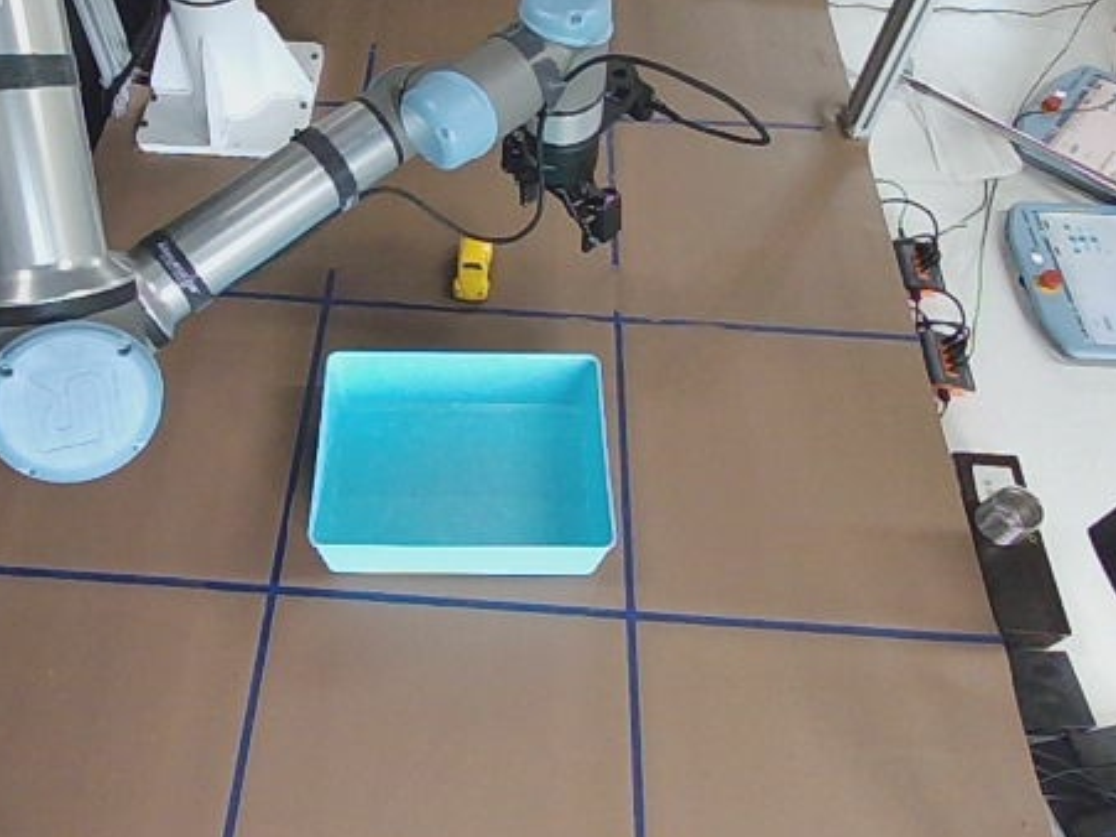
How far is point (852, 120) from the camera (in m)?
1.432
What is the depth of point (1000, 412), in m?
1.273
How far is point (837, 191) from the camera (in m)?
1.374
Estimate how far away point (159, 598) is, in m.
1.017
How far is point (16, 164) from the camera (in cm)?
58.8
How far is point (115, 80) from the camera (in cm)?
143.7
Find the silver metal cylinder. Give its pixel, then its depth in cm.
(1013, 513), 109.0 cm
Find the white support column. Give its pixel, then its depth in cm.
(223, 80), 137.1 cm
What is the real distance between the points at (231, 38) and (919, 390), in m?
1.061
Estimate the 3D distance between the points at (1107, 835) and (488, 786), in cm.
65.1
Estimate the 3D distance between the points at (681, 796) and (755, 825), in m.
0.073
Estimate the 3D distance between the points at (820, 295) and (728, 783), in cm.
65.7
